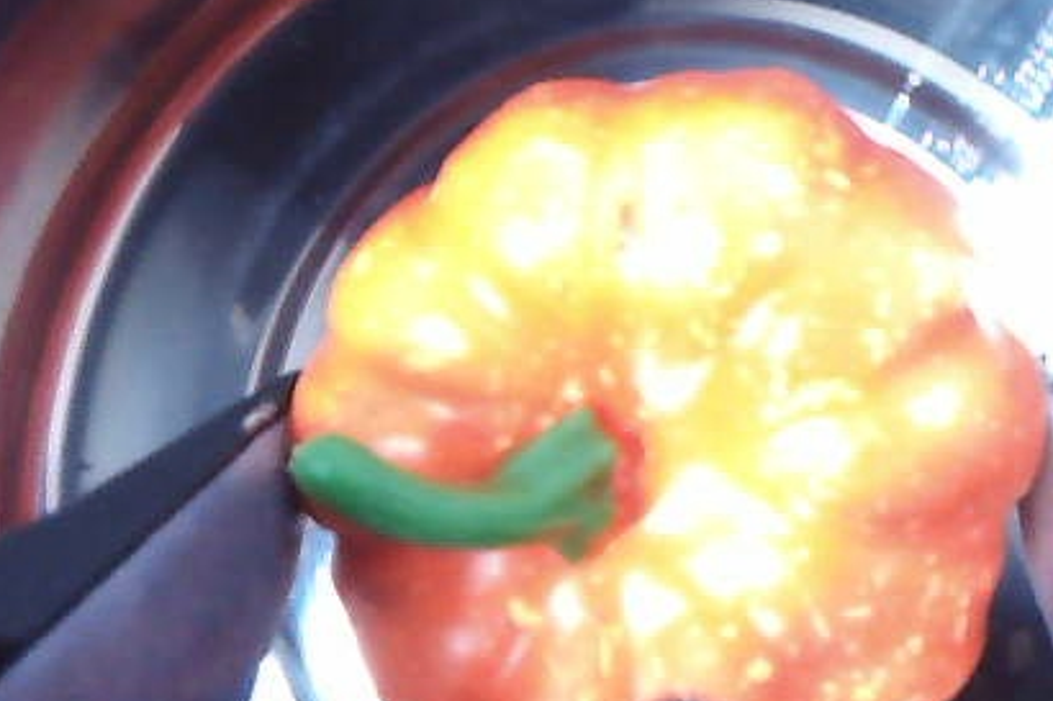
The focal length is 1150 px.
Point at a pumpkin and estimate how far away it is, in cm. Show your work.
Position in the image: (671, 430)
Edge pixels: (296, 436), (1041, 436)
Size in pixels = 1041 - 296 = 745 px
Actual size: about 7.2 cm
Depth = focal length * actual size / size in pixels = 1150 * 7.2 / 745 = 11.1 cm
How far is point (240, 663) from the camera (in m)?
0.109
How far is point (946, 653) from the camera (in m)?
0.112
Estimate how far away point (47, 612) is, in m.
0.084
